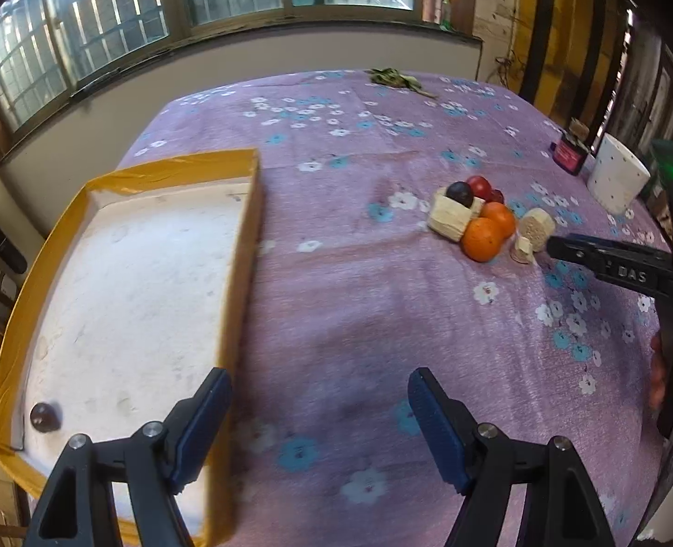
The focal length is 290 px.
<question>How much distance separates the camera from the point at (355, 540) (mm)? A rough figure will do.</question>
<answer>105</answer>
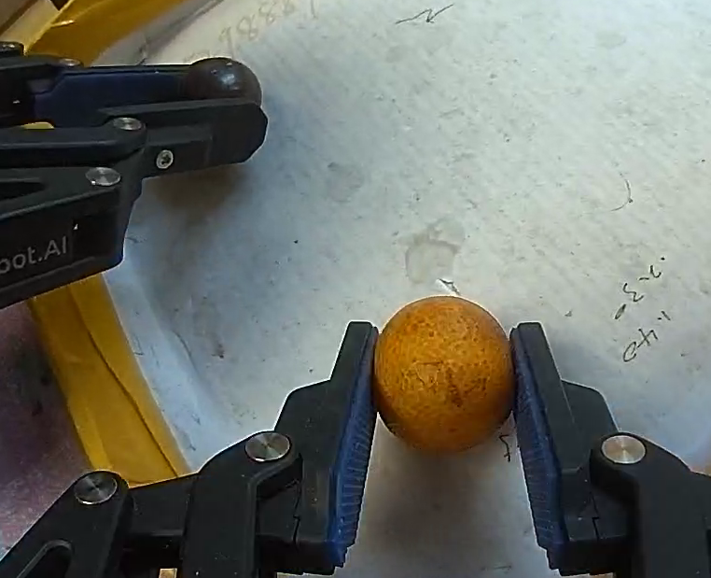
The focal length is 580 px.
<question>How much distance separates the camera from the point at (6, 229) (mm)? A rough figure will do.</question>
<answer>81</answer>
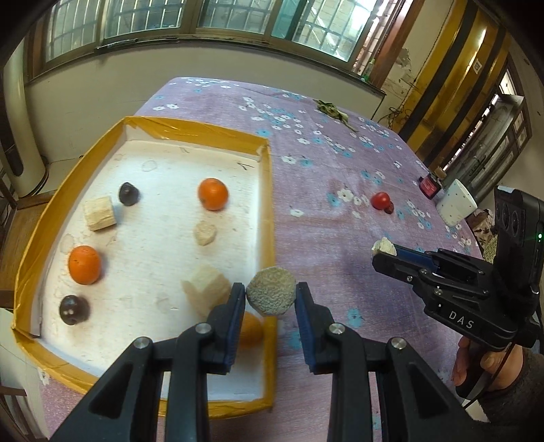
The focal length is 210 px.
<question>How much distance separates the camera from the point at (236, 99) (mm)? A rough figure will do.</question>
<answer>414</answer>
